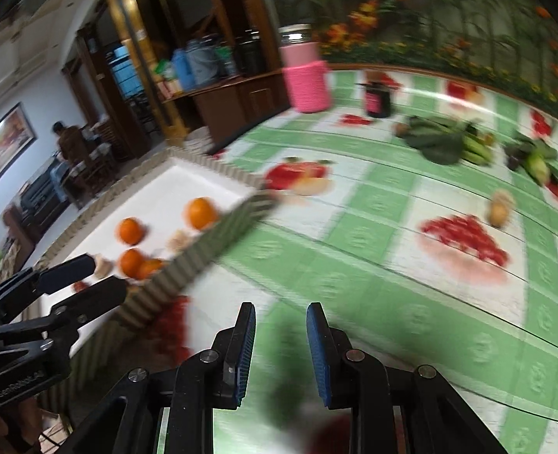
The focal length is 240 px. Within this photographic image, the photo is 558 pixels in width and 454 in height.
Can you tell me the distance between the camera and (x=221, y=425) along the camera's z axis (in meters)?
0.108

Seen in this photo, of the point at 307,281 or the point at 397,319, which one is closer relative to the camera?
the point at 397,319

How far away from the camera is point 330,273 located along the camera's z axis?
0.176 metres

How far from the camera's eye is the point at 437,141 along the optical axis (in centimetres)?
24.6

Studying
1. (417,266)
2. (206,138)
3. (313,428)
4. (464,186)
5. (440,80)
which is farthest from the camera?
(206,138)

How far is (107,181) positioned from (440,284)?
11.817 ft

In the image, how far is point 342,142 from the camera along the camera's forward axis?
32.1cm

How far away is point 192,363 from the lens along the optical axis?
0.068 metres

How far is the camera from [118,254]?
0.782 feet

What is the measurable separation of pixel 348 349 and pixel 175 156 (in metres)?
0.351

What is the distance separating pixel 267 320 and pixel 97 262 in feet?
0.660

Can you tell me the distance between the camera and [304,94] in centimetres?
41.1

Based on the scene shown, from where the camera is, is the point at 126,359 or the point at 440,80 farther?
the point at 440,80

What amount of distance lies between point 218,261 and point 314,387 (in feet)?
0.441

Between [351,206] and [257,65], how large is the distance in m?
1.356

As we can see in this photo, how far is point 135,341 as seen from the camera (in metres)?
0.164

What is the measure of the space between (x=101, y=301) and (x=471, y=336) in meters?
0.237

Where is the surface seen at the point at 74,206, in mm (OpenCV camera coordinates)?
(-3194, -418, 2725)

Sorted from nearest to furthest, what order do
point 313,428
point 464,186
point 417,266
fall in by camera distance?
point 313,428 < point 417,266 < point 464,186

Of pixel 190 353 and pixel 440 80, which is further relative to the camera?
pixel 440 80

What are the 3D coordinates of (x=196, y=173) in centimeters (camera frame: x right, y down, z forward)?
(-11.4, -7.5, 31.2)

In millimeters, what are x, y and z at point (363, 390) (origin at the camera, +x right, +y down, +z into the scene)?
(26, 48, 56)

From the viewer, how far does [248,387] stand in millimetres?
125
